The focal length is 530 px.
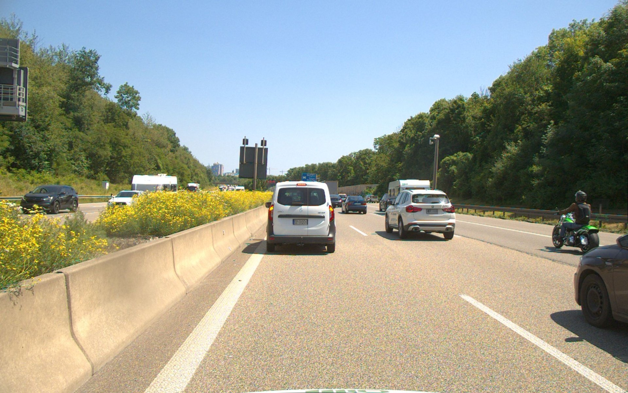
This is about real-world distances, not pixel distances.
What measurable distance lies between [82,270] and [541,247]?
14.2m

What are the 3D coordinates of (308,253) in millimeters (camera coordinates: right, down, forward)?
(-279, 1469, 13540)

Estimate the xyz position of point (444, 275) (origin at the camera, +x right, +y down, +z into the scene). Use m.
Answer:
(2.40, 1.50, 10.05)

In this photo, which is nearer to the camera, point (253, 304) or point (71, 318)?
point (71, 318)

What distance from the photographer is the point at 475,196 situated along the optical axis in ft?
229

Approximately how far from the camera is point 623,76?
3812cm

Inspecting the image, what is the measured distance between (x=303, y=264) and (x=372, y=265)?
1.51 meters

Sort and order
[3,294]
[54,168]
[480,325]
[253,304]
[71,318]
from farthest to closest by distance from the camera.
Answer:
[54,168] → [253,304] → [480,325] → [71,318] → [3,294]

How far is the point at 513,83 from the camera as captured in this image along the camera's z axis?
61641 mm

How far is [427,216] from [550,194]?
3137 cm

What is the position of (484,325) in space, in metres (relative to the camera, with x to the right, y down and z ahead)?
(1.97, 1.49, 6.27)

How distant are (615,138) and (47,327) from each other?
131 ft

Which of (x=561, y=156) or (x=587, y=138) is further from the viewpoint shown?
(x=561, y=156)

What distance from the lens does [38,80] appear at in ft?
220

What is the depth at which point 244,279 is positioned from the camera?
934 cm

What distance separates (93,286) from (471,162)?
73.3m

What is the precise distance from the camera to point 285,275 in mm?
9874

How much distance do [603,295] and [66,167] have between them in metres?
76.9

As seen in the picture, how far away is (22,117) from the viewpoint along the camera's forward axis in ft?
113

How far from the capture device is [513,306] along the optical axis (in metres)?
7.36

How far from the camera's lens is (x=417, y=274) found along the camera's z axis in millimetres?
10329

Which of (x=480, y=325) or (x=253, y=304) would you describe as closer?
(x=480, y=325)

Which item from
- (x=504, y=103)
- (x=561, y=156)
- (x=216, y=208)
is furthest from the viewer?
(x=504, y=103)
